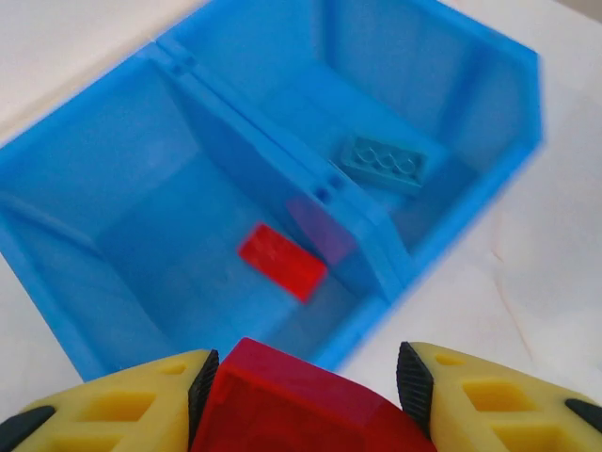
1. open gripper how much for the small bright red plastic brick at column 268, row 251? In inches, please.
1.3 in
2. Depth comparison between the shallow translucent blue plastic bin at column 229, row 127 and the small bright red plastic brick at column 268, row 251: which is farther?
The small bright red plastic brick
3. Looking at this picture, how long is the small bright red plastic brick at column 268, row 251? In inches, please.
2.6 in
